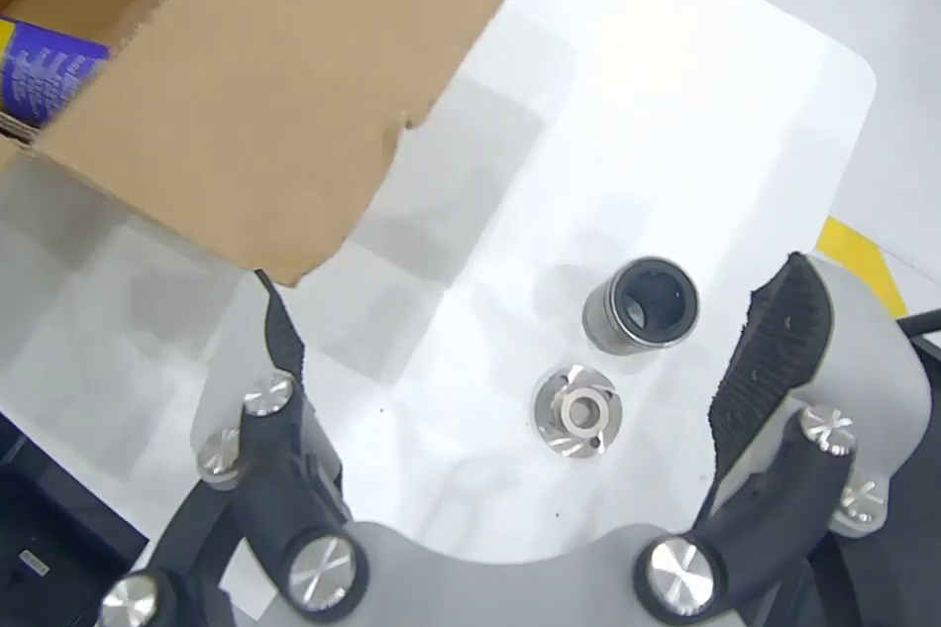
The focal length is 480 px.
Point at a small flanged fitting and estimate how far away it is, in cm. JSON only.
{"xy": [579, 411], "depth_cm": 30.1}
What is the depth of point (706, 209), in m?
0.349
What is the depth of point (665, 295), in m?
0.277
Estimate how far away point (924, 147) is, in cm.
116.2
